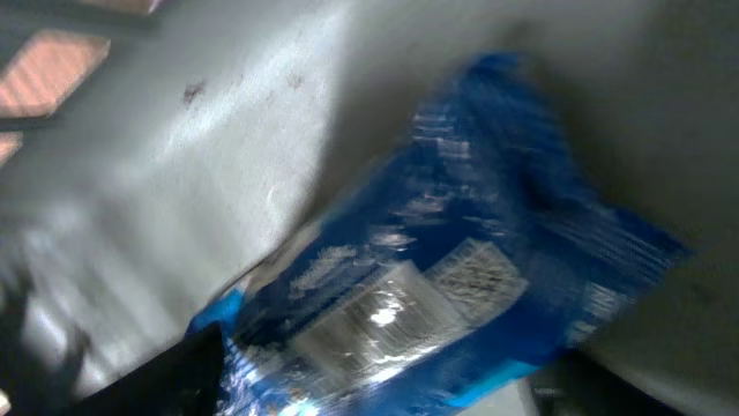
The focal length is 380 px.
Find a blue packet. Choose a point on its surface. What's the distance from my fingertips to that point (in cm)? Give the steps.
Where the fingertips would meet: at (368, 341), depth ≈ 9.5 cm
Blue packet: at (468, 266), depth ≈ 6.3 cm
Ahead = object depth - fingertip depth = 6.3 - 9.5 = -3.2 cm
Right of the fingertips ≈ 1.7 cm
Down from the fingertips ≈ -2.4 cm
Distance = √(ahead² + right² + down²) = √((-3.2)² + 1.7² + (-2.4)²) = 4.3 cm
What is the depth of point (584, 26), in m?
0.06
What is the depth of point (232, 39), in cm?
7.6
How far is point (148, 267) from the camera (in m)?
0.12
